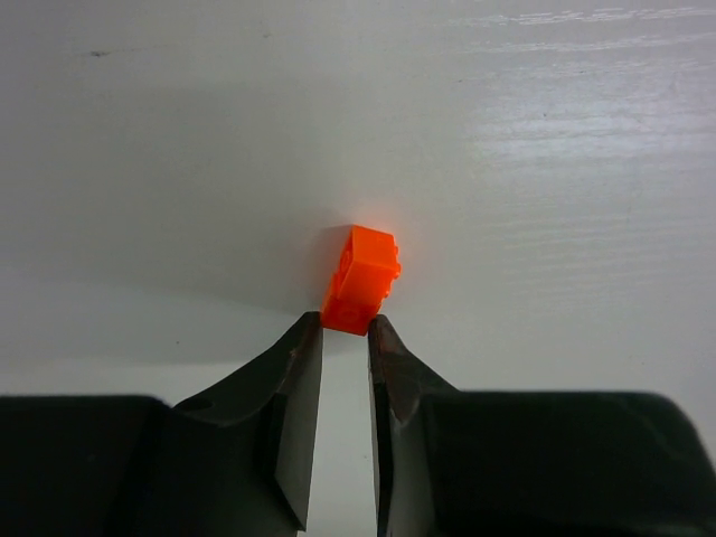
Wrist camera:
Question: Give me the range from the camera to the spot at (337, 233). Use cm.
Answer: approximately 13.1 cm

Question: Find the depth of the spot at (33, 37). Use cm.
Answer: approximately 9.5 cm

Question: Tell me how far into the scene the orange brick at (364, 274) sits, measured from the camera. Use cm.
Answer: approximately 12.2 cm

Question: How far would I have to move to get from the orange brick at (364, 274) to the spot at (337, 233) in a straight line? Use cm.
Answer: approximately 1.7 cm

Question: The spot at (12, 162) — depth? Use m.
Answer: approximately 0.115 m

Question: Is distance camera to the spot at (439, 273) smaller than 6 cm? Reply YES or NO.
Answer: NO

